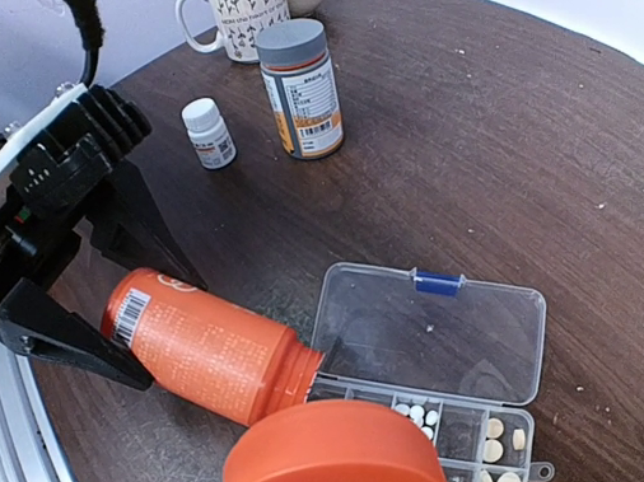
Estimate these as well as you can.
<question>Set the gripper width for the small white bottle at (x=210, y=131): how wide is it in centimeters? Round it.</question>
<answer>~3 cm</answer>
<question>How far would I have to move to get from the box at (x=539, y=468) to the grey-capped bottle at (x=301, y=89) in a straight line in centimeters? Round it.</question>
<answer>~29 cm</answer>
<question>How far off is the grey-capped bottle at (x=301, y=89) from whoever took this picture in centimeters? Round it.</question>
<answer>~29 cm</answer>
